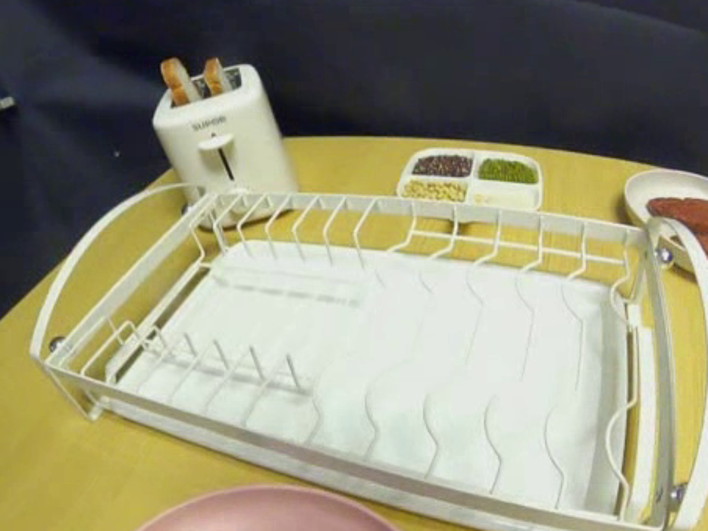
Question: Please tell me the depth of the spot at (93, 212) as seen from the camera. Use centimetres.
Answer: Around 89.6 centimetres.

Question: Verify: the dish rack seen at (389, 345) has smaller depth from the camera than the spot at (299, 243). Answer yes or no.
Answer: yes

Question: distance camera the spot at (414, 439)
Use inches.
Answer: Looks like 11.4 inches.

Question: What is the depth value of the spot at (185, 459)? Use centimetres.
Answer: The depth is 29.0 centimetres.

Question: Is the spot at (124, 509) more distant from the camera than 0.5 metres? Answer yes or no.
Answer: no

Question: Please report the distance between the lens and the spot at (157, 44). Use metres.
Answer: Roughly 0.736 metres.

